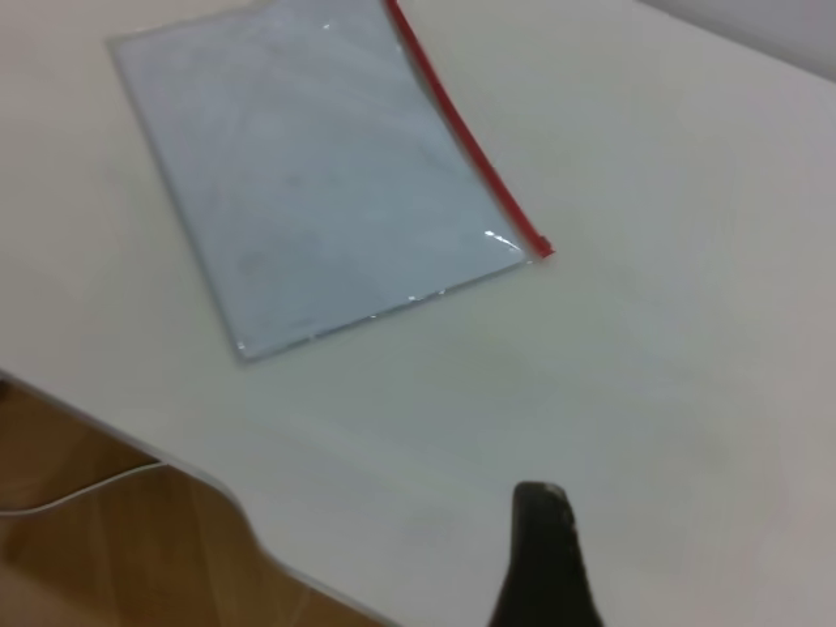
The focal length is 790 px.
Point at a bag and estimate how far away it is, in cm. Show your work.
Pixel: (315, 169)
Endpoints: (179, 212), (449, 99)
Size in the image = sqrt((449 - 179)^2 + (212 - 99)^2) = 293 px
True size ≈ 23.3 cm
Distance from the camera = focal length * true size / size in the image = 790 * 23.3 / 293 = 62.8 cm
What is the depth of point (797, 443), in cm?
52.4
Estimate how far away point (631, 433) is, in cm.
51.5
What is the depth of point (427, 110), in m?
0.64
